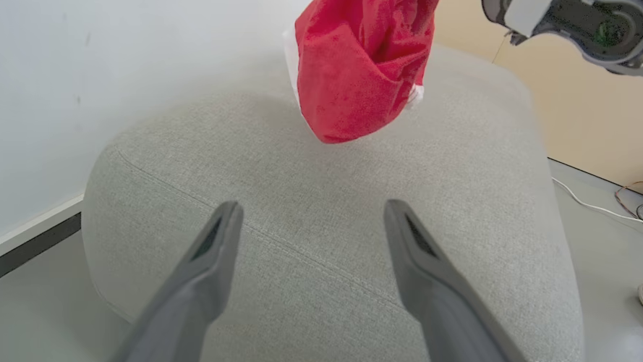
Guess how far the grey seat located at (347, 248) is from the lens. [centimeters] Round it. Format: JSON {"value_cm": 32}
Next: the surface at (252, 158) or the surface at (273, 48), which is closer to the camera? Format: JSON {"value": "surface at (252, 158)"}
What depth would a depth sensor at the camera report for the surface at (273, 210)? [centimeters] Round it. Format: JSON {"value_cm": 34}
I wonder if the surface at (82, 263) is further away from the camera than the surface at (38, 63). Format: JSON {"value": true}
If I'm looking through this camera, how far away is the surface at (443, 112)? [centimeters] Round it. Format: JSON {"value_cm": 55}
